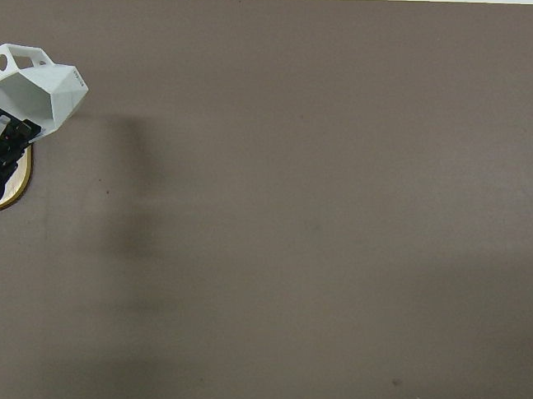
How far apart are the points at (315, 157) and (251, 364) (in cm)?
33.1
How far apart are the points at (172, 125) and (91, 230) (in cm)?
20.4
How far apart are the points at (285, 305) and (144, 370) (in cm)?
23.2
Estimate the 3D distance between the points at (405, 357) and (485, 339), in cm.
12.4
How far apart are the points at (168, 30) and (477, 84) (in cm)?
49.2
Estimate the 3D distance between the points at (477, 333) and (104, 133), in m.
0.65
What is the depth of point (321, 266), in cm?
85.1
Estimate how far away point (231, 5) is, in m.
0.89
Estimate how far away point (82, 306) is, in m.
0.84
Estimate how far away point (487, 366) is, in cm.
84.0
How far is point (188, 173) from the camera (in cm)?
86.3
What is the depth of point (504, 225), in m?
0.86
